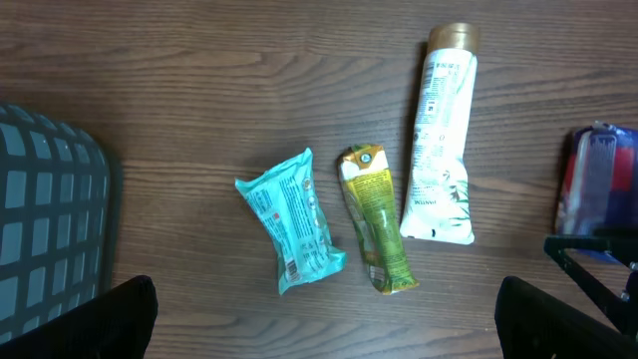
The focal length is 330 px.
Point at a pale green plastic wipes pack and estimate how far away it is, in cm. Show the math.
Pixel: (280, 194)
Opposite edges: (273, 168), (318, 279)
Apparent size = √((318 - 273)² + (279 - 168)²) = 120 px
Actual size ≈ 12.0 cm
Depth = focal length · actual size / apparent size = 330 · 12.0 / 120 = 33.0 cm
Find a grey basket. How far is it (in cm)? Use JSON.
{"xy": [54, 161], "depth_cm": 24.0}
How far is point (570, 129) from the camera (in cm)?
34.1
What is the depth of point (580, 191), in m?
0.307
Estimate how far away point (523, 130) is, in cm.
34.2
